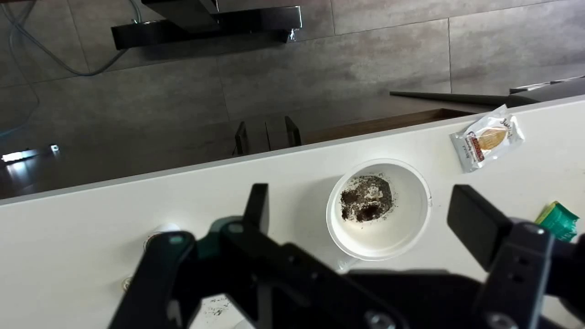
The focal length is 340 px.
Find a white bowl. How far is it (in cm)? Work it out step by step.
Position in the image: (404, 206)
Edges: (362, 259), (395, 159)
Size in pixels = sqrt((395 - 362)**2 + (259 - 159)**2) = 105 px
True size ~ 15.1 cm
Distance = focal length * true size / size in pixels = 340 * 15.1 / 105 = 48.9 cm
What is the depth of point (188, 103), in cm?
131.9
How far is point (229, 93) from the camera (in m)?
1.336
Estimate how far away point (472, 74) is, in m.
1.501
